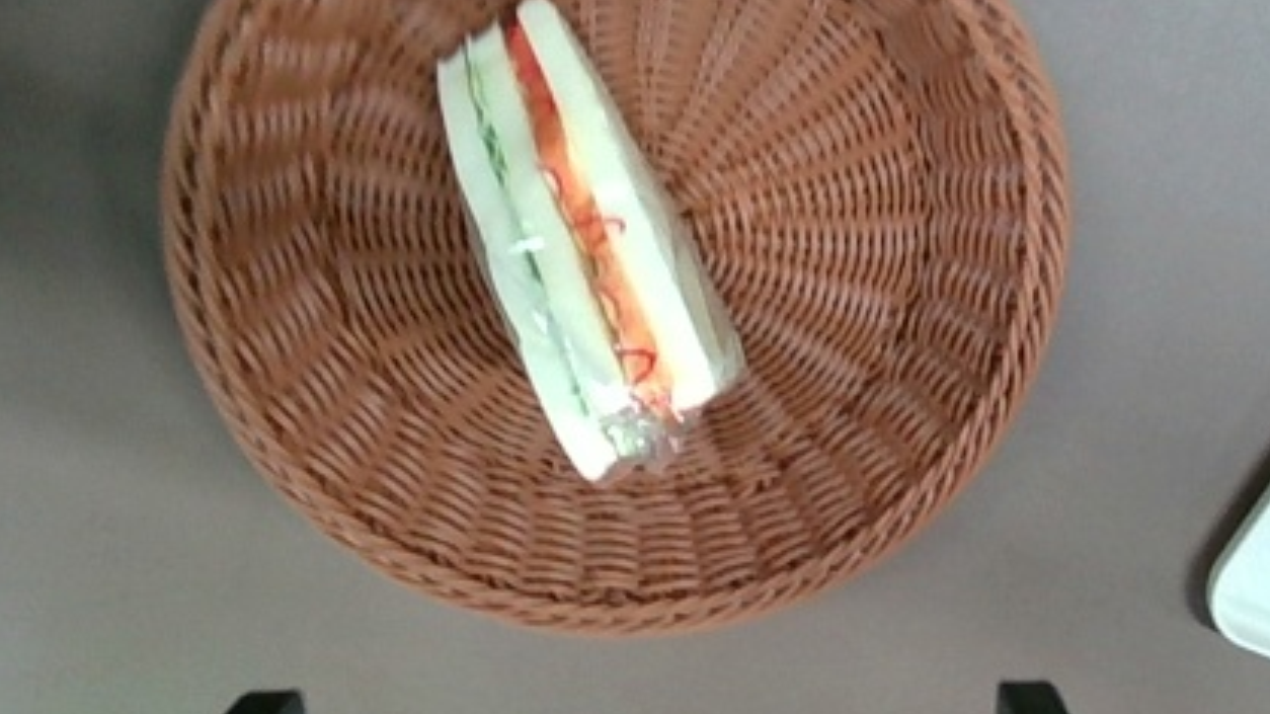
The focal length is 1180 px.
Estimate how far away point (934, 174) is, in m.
0.433
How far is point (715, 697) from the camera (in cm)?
52.3
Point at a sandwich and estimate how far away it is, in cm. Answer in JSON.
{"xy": [584, 247], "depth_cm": 34.6}
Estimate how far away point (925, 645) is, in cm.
53.0
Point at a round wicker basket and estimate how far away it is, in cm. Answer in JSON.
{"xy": [372, 481], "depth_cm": 41.7}
